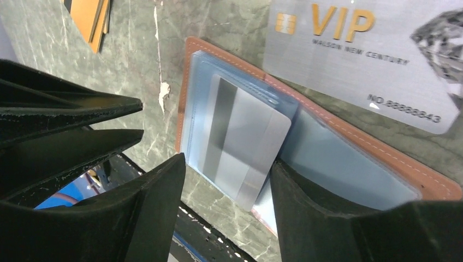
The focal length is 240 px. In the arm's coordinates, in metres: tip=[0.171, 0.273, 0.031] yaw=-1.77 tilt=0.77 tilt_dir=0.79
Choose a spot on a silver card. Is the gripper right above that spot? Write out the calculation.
Silver card: at (245, 147)
Spot straight below the gripper: (236, 152)
Error right in the image ≈ 0.007 m
Error up in the image ≈ 0.006 m
Image right, in the arm's axes = (cos(yaw), sin(yaw)) = (cos(-1.77), sin(-1.77)) = (-0.198, -0.980)
Image up, in the arm's axes = (-sin(yaw), cos(yaw)) = (0.980, -0.198)
Move = error right × image right + error up × image up = 0.007 × (-0.198, -0.980) + 0.006 × (0.980, -0.198) = (0.004, -0.008) m
New position = tip + move = (0.171, 0.273) + (0.004, -0.008) = (0.175, 0.265) m
Length of the move = √(0.004² + (-0.008)²) = 0.009 m
Lined up (within 0.02 m)? 0.009 < 0.02, so yes
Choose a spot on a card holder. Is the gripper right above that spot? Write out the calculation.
Card holder: at (338, 164)
Spot straight below the gripper: (236, 152)
Error right in the image ≈ 0.060 m
Error up in the image ≈ 0.012 m (measured in the arm's xy plane; from this camera angle, the point appears below the landing spot)
Image right, in the arm's axes = (cos(yaw), sin(yaw)) = (cos(-1.77), sin(-1.77)) = (-0.198, -0.980)
Image up, in the arm's axes = (-sin(yaw), cos(yaw)) = (0.980, -0.198)
Move = error right × image right + error up × image up = 0.060 × (-0.198, -0.980) + 0.012 × (0.980, -0.198) = (0.000, -0.061) m
New position = tip + move = (0.171, 0.273) + (0.000, -0.061) = (0.171, 0.212) m
Length of the move = √(0.000² + (-0.061)²) = 0.061 m
Lined up (within 0.02 m)? 0.061 ≥ 0.02, so no
